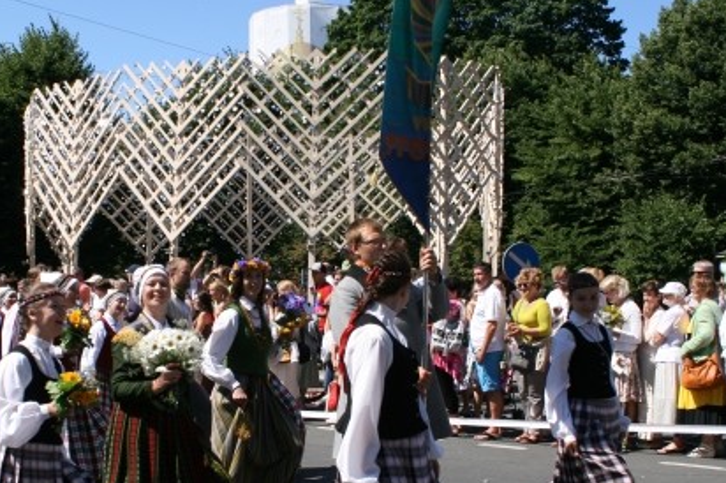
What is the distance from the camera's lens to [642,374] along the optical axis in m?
13.3

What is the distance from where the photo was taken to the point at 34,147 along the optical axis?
28.3 metres

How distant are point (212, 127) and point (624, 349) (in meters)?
12.1

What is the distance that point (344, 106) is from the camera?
23755 millimetres

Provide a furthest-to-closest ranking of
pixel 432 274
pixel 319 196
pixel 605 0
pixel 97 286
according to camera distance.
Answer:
pixel 605 0, pixel 319 196, pixel 97 286, pixel 432 274

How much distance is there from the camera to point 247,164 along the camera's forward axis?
908 inches

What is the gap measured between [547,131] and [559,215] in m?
3.06

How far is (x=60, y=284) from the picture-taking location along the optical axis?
6.20 meters

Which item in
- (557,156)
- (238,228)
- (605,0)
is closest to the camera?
(238,228)

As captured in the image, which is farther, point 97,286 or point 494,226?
point 494,226

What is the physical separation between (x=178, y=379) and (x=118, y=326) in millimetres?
2878

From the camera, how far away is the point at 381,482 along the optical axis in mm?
5284

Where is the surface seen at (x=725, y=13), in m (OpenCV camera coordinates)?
(11.10, -6.99, 39.91)

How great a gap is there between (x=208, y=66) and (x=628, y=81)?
21190 millimetres

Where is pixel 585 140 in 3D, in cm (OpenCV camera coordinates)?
(727, -329, 4188)

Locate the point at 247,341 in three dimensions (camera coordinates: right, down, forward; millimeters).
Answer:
(-760, 656, 8191)

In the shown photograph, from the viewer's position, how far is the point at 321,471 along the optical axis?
11388 mm

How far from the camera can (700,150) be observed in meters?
39.0

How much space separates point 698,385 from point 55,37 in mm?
33467

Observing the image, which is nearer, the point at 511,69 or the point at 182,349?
the point at 182,349

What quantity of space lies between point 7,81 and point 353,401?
3733cm

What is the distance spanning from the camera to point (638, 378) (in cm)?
1325

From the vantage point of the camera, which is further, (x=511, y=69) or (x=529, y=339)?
(x=511, y=69)
